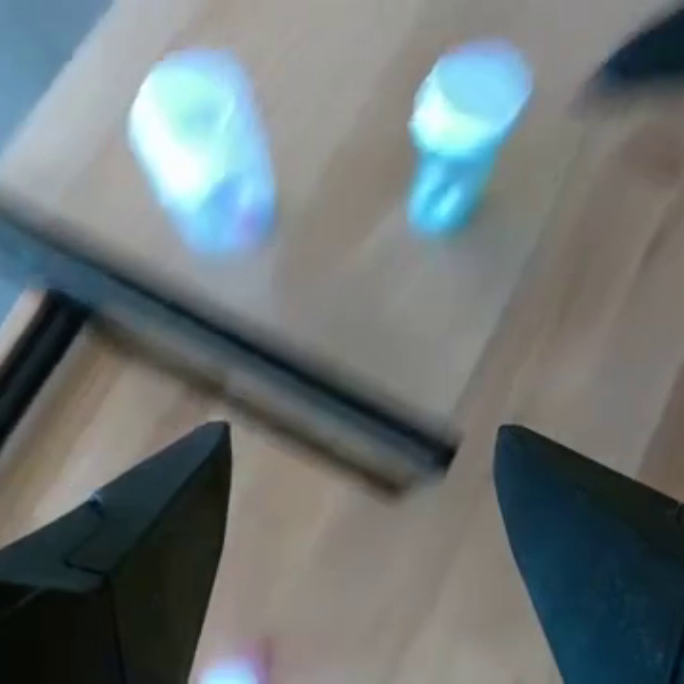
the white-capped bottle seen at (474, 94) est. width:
2.5 cm
